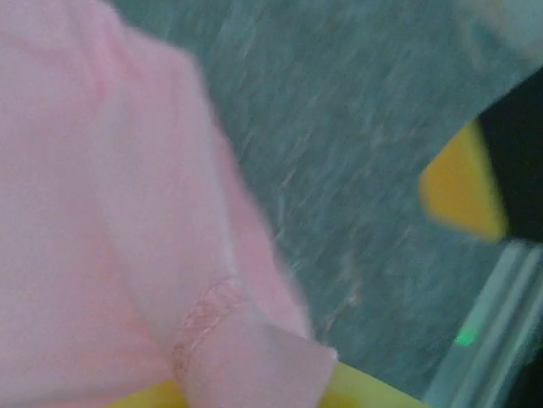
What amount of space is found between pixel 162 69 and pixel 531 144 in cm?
27.1

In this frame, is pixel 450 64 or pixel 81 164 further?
pixel 450 64

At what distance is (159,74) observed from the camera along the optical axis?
0.34 metres

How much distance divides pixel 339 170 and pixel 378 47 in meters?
0.14

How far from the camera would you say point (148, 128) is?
0.32 meters

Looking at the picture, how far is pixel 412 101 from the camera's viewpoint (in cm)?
42.2

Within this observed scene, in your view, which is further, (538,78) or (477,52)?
(477,52)

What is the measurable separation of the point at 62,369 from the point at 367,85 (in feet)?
1.03

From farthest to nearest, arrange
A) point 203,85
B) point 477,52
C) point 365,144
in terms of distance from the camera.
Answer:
point 477,52 > point 365,144 > point 203,85

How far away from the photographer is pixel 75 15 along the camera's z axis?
0.33 meters

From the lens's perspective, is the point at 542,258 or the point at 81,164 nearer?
the point at 81,164

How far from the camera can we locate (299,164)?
1.186ft

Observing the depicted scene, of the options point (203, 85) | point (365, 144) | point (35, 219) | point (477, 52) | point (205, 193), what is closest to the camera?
point (35, 219)

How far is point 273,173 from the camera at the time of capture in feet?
1.15

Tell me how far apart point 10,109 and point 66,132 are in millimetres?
38

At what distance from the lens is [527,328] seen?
37.4 cm

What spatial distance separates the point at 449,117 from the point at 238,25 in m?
0.20

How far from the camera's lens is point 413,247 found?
368mm

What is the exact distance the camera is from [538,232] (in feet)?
0.43

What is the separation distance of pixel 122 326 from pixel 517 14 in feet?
1.69

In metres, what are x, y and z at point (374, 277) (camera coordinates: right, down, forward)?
(0.072, 0.051, 0.348)

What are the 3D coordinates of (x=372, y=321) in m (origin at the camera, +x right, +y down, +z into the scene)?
(0.069, 0.080, 0.336)

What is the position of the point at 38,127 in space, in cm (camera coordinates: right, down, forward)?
(-15.0, -5.0, 30.2)
